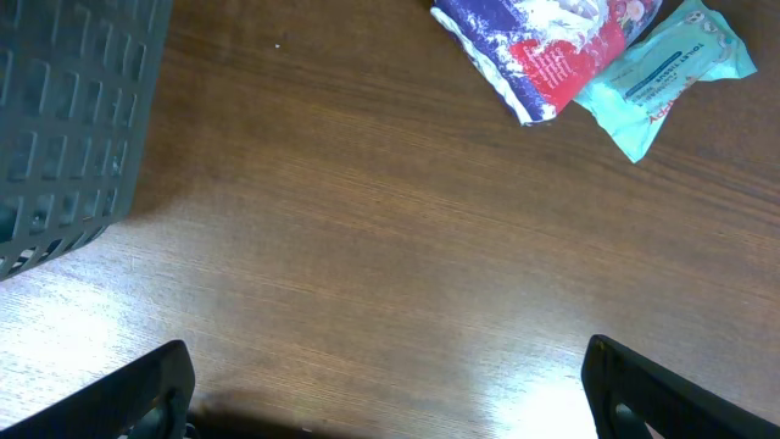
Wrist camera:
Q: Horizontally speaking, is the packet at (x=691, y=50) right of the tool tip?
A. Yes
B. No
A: A.
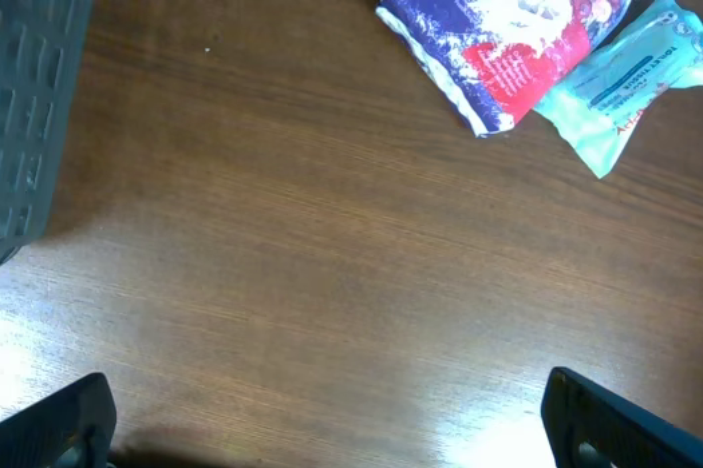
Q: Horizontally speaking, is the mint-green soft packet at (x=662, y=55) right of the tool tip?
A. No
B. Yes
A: B.
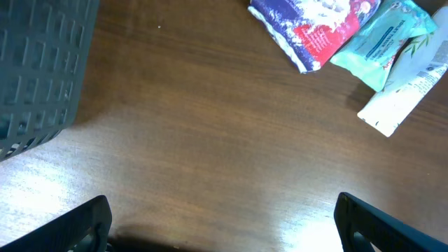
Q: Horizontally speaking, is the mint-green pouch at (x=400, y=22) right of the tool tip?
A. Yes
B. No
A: A.
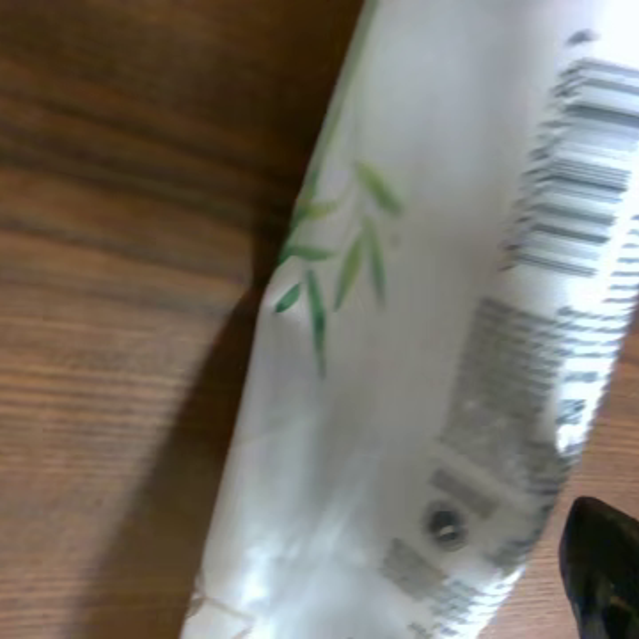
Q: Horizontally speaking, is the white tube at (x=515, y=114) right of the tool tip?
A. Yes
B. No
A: A.
